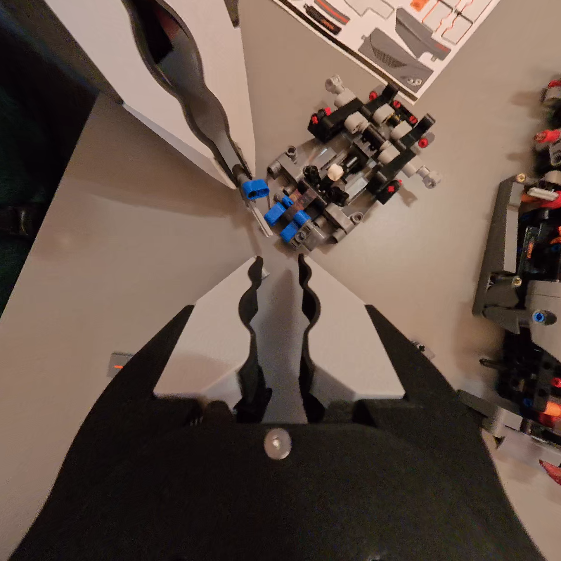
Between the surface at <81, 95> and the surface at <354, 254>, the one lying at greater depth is the surface at <81, 95>.
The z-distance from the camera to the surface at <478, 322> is 167 millimeters.
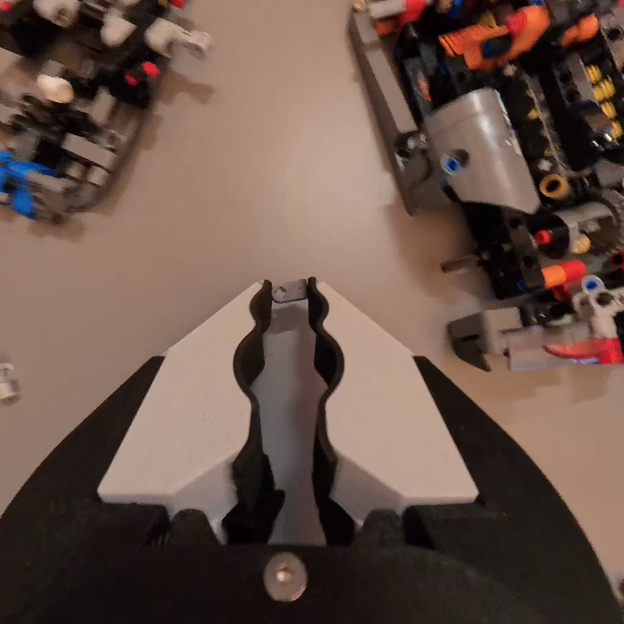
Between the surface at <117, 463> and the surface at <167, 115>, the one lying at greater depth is the surface at <167, 115>.
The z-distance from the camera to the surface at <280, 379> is 165 millimeters.
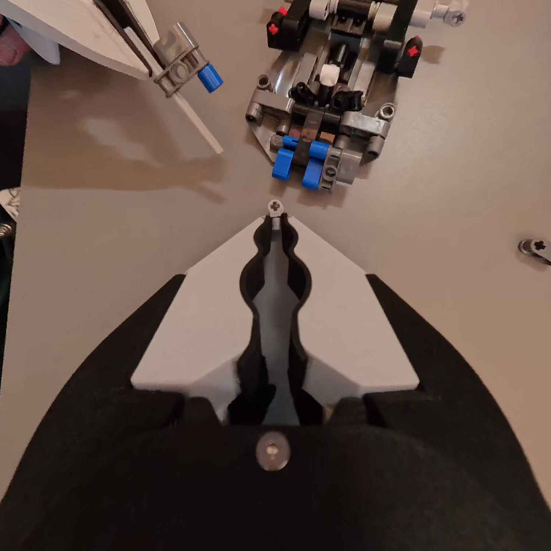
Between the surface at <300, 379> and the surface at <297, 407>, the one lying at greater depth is the surface at <297, 407>.
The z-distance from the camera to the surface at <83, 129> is 176 millimeters.
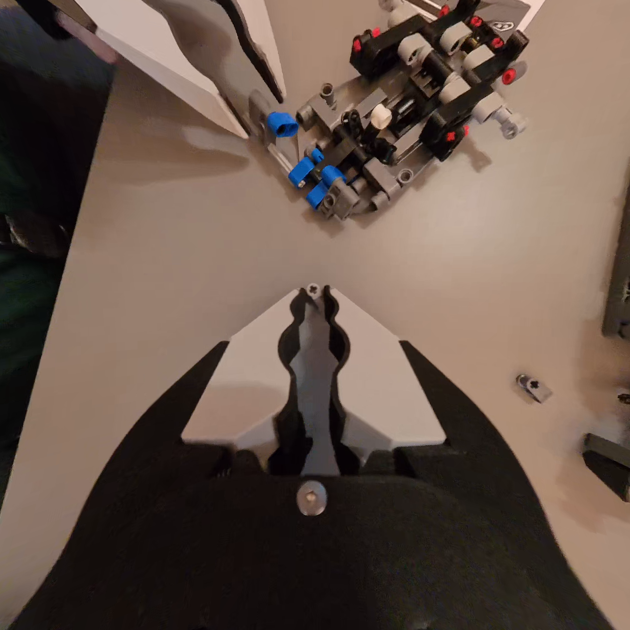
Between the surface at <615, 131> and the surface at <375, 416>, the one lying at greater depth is the surface at <615, 131>.
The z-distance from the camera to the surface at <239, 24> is 117 millimeters.
